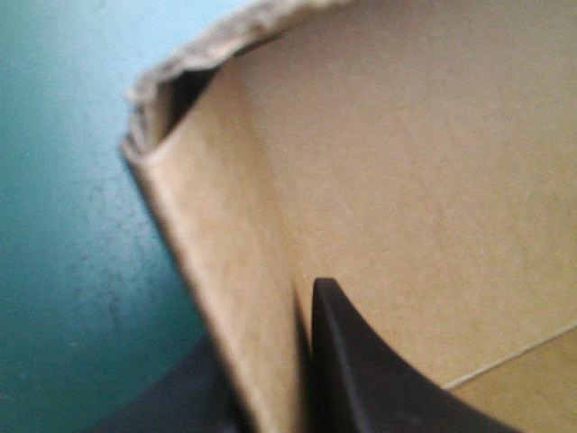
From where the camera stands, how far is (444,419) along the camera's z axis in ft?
0.196

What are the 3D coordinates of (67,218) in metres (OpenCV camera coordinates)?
(-0.134, 0.015, 0.276)

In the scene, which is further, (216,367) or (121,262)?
(121,262)

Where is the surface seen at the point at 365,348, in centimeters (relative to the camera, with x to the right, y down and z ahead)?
(1.5, 2.8, 8.2)

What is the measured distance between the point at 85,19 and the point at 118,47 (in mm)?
29

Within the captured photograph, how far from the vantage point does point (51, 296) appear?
26.2 centimetres

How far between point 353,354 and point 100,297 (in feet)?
0.751

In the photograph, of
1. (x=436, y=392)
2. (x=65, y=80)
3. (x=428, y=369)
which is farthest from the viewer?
(x=65, y=80)

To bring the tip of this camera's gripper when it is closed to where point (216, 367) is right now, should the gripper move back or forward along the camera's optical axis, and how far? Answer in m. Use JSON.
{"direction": "back", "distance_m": 0.044}

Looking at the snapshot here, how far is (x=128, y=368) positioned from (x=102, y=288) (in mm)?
50

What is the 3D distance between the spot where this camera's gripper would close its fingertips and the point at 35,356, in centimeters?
20.2

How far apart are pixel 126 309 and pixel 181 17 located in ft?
0.710

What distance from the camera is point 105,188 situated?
0.288 meters

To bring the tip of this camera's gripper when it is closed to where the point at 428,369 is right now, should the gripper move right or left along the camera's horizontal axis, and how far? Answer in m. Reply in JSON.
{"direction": "right", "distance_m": 0.068}

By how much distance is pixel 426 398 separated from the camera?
0.066m

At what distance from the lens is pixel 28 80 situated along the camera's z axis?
29.2 cm

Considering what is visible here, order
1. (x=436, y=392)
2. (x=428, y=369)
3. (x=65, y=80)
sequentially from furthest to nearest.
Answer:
1. (x=65, y=80)
2. (x=428, y=369)
3. (x=436, y=392)

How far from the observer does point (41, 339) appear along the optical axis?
10.04 inches

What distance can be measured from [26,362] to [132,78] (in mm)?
190

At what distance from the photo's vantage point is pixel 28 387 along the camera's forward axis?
0.247m

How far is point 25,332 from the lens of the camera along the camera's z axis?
0.832ft

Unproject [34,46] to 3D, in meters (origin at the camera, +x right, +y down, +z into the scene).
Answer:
(-0.166, -0.098, 0.299)

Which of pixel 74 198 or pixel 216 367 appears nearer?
pixel 216 367

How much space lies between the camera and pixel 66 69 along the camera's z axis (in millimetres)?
301

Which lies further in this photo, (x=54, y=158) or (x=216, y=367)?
(x=54, y=158)

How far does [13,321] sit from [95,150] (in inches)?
4.39

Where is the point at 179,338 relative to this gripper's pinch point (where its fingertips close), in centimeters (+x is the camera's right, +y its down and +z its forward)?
(-6.6, 5.8, 15.7)
